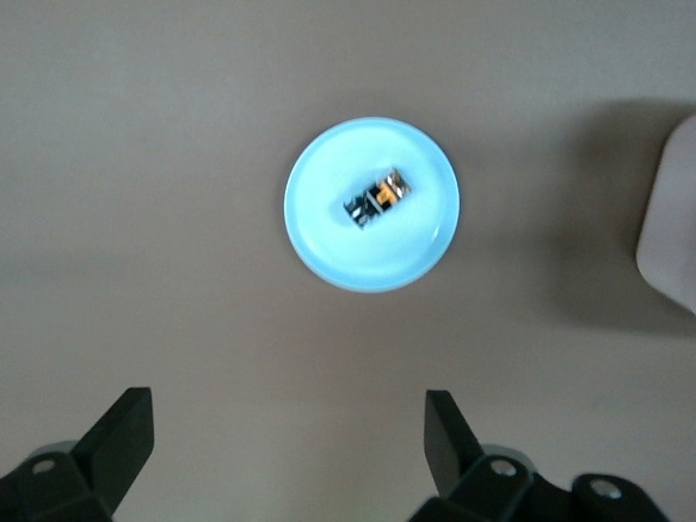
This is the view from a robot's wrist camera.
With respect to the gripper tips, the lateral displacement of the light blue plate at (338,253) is 0.033 m to the right.
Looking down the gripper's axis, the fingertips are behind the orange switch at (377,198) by 0.319 m.
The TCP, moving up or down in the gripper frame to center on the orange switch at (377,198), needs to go 0.077 m up.
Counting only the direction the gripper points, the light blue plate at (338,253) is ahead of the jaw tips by 0.361 m.
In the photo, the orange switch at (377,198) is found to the right of the gripper.
